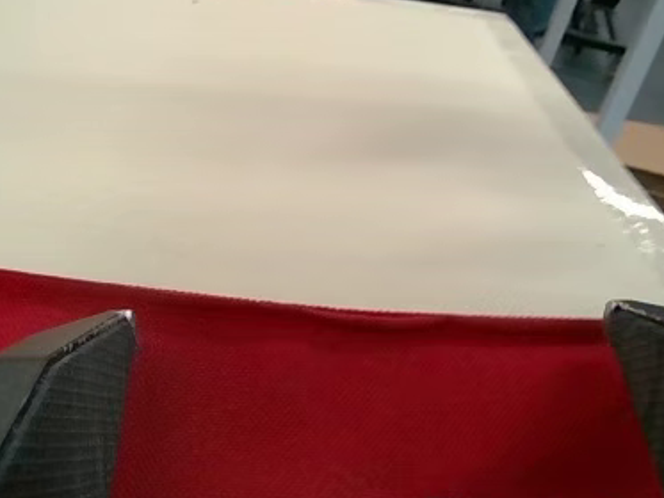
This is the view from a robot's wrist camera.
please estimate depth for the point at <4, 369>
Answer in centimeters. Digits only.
7.3

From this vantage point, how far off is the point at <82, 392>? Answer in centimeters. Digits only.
7.8

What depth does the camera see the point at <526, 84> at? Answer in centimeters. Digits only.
44.1

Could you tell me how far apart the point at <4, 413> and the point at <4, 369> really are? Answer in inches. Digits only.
0.3

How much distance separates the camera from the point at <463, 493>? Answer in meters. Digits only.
0.107

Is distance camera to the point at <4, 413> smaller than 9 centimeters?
yes

